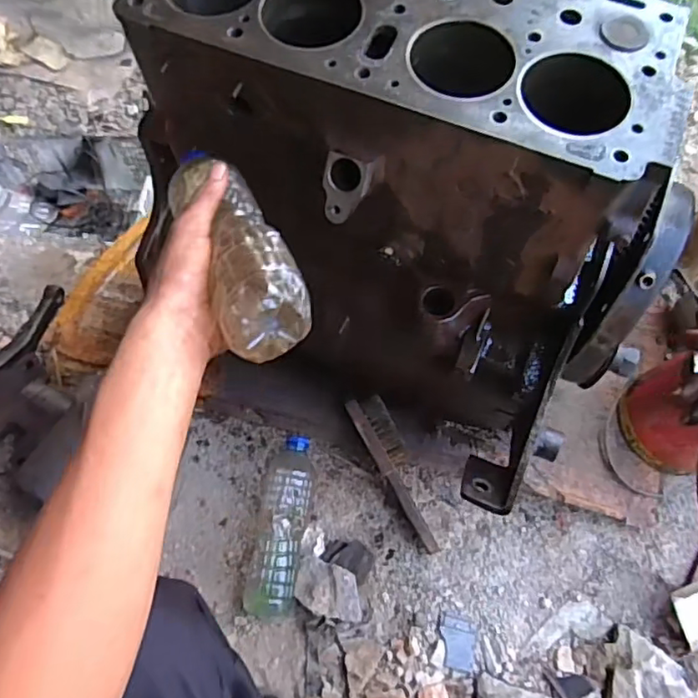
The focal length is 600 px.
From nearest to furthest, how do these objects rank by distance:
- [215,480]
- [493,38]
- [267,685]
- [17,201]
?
[493,38]
[267,685]
[215,480]
[17,201]

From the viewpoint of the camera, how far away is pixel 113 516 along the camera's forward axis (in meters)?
0.330

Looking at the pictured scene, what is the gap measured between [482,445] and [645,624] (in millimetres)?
295

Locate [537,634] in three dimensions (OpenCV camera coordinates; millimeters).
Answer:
(242, 367, 766)

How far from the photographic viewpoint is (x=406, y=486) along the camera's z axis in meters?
0.795

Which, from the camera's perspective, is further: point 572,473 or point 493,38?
point 572,473

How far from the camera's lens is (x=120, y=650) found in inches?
12.64

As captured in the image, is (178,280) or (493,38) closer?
(178,280)

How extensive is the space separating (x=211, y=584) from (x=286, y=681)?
0.489ft

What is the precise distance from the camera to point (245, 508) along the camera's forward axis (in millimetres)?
800

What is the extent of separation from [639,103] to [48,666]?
0.499 metres

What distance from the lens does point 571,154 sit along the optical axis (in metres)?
0.413

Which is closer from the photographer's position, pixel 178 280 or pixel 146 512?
pixel 146 512

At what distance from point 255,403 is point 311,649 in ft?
1.056

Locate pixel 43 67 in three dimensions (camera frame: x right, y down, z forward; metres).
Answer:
(-0.864, -0.798, 1.690)

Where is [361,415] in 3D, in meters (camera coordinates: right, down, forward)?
(0.016, 0.088, 0.792)

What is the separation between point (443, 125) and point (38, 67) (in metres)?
1.694

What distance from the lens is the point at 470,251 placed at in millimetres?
542

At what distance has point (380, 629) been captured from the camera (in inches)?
30.00

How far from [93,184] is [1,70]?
1.856 ft

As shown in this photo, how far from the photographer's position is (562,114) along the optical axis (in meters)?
0.426

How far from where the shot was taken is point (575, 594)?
778mm

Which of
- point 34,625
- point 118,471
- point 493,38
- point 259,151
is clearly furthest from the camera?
point 259,151
